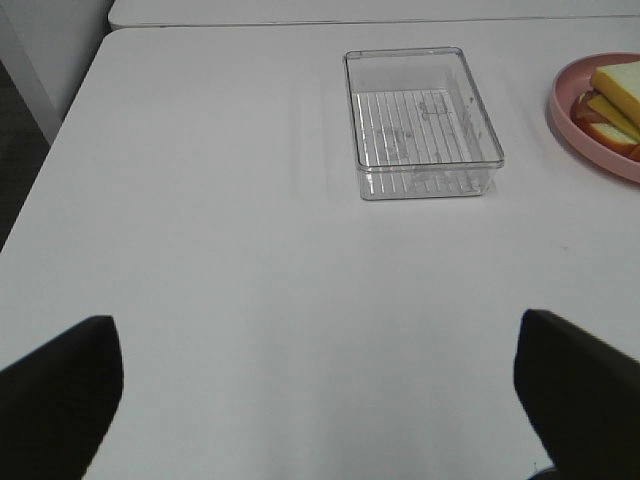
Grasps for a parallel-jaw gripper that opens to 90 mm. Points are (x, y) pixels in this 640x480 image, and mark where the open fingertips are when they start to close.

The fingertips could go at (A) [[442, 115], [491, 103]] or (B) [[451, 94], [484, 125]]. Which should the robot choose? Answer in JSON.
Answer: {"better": "A", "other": "slips"}

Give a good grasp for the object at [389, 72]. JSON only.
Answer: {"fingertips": [[445, 116], [494, 120]]}

